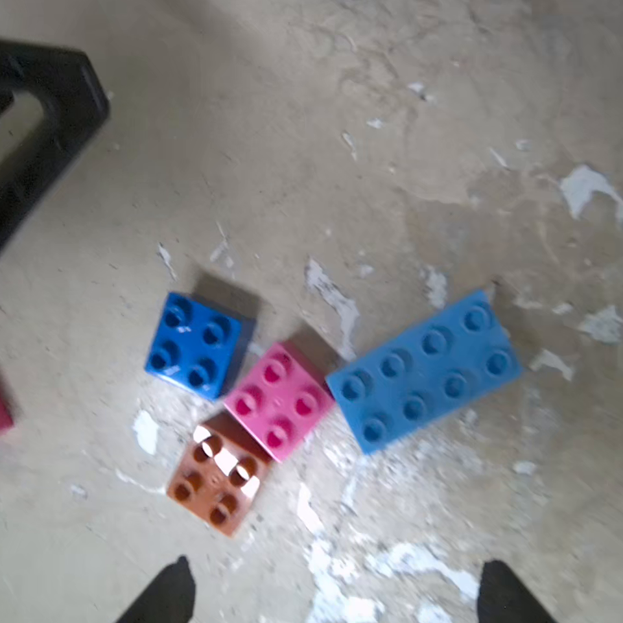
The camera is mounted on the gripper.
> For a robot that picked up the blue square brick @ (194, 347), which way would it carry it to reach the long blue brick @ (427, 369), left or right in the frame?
right
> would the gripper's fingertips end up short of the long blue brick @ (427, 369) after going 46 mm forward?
Yes.
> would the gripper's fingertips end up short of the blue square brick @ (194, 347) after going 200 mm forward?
No.
